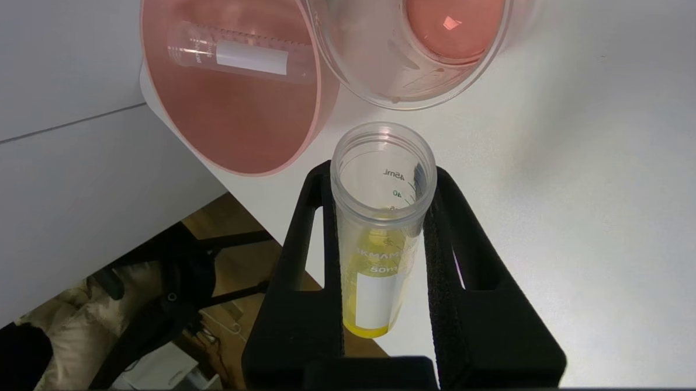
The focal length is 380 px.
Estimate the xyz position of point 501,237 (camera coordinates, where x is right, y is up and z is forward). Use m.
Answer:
(0.115, -0.031, 0.282)

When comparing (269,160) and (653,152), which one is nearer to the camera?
(653,152)

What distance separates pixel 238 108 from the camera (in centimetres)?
30.5

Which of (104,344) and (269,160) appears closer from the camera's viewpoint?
(269,160)

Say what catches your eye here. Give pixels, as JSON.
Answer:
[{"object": "beaker", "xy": [385, 80]}, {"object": "empty clear tube", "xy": [241, 53]}]

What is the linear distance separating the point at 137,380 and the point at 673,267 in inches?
103.74

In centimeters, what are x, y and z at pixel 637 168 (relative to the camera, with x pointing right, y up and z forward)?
(17.1, 1.6, 22.0)

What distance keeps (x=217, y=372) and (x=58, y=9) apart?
2.57 meters

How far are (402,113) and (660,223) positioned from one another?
17.5cm

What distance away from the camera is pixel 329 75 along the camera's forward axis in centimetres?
22.3

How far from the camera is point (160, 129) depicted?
495mm

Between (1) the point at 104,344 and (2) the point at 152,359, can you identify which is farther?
(2) the point at 152,359

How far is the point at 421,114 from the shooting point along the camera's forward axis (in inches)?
10.65

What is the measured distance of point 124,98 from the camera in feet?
1.30

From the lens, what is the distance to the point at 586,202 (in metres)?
0.24

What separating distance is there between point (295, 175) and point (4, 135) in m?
0.25

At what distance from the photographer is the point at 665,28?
18.8 cm

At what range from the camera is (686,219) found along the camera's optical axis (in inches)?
8.63
